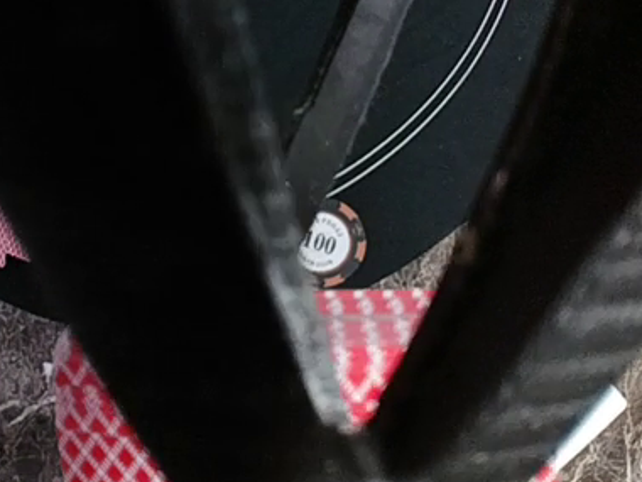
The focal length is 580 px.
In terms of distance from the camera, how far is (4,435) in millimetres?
287

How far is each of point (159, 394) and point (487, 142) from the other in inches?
9.65

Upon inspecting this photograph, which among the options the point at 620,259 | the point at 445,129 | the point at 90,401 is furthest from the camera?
the point at 445,129

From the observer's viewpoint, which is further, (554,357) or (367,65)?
(367,65)

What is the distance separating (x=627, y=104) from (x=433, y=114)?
0.764ft

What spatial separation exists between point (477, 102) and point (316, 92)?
0.554 feet

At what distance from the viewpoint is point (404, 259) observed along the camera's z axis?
0.852 feet

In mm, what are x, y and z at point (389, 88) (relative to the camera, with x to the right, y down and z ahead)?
(31, -68, 255)

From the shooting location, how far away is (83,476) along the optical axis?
2.66 inches

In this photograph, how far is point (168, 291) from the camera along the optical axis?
2.7cm

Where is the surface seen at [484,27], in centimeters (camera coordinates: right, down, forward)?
(7.7, -9.7, 24.9)

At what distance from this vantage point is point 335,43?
0.102m

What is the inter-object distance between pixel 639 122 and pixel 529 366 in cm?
1.5

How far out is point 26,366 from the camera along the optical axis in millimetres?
282

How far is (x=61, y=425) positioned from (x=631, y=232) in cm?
6.7

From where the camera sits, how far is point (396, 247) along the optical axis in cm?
26.0

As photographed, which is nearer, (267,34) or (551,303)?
(551,303)

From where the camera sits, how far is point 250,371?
0.097ft

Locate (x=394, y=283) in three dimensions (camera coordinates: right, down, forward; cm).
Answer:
(3.3, 1.9, 26.3)

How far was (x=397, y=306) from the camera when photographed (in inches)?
2.93

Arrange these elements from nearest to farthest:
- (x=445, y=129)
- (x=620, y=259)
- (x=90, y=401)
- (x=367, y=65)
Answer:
(x=620, y=259) → (x=90, y=401) → (x=367, y=65) → (x=445, y=129)

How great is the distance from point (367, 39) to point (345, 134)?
0.018 m

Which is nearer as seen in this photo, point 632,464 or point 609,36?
point 609,36
